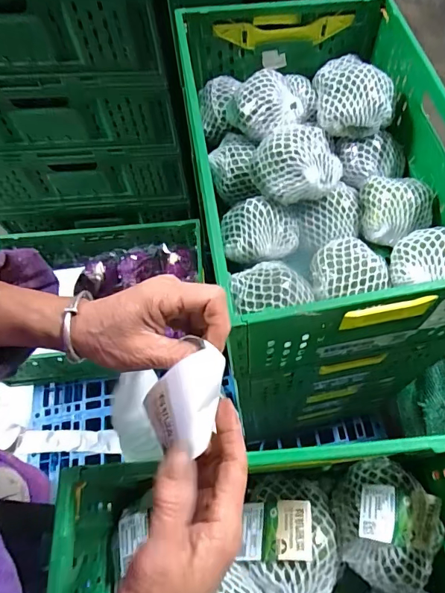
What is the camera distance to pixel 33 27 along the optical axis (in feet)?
2.85

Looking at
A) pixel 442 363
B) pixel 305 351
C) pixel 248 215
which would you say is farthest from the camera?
pixel 442 363

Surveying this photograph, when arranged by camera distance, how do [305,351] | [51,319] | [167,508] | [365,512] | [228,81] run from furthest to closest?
[228,81], [305,351], [365,512], [51,319], [167,508]

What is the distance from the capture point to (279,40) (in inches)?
30.67

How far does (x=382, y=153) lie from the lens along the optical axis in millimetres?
712

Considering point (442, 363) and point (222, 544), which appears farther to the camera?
point (442, 363)

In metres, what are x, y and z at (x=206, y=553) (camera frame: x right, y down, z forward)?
(-0.006, 0.139, 0.242)

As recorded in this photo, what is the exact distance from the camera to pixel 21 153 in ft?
3.80

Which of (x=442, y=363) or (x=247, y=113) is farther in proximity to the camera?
(x=442, y=363)

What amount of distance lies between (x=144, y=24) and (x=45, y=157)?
484 mm

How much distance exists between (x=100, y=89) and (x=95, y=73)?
4.2 centimetres

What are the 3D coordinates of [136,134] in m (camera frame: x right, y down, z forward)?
(-0.210, -0.423, 1.104)

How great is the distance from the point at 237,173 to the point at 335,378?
40.7 cm

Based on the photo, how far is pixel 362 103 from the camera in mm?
662

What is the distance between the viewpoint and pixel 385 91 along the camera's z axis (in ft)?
2.18

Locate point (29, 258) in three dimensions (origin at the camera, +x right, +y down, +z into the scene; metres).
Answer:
(-0.147, -0.032, 0.351)

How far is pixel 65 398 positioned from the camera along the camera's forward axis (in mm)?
1369

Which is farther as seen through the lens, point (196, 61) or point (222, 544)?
point (196, 61)

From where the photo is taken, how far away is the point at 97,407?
4.329 ft

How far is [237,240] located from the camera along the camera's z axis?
25.49 inches

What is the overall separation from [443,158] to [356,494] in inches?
20.31

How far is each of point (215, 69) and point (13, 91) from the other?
1.554 ft

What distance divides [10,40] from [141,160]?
1.261ft
